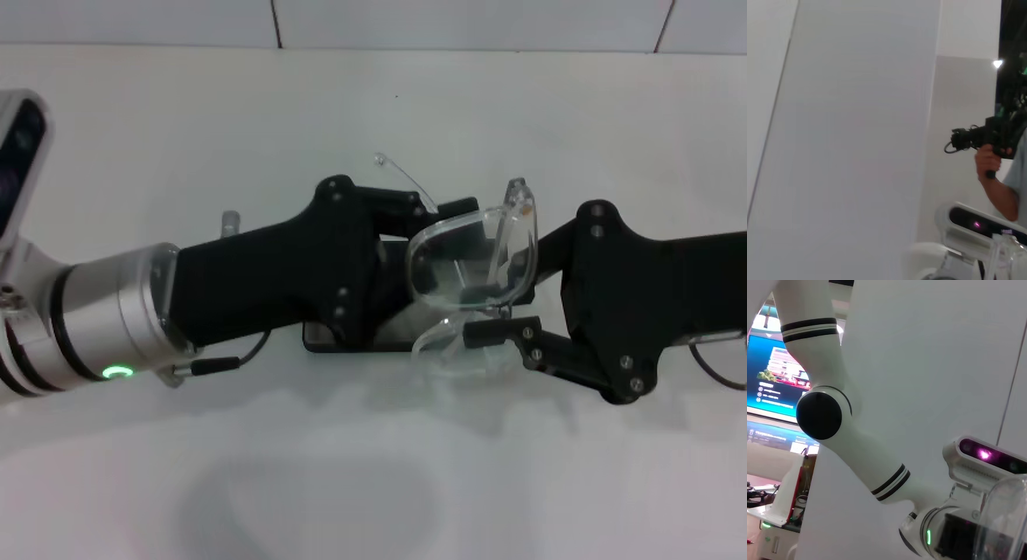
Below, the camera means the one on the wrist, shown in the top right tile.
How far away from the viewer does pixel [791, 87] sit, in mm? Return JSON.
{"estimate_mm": 914}
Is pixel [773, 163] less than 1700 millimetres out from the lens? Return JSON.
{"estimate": true}
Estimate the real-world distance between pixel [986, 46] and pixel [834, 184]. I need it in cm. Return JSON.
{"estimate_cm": 160.8}
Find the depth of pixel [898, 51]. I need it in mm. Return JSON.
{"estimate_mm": 954}
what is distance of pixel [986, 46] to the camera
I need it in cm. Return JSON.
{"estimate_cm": 213.8}
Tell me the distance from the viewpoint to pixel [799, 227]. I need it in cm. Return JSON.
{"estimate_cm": 82.8}
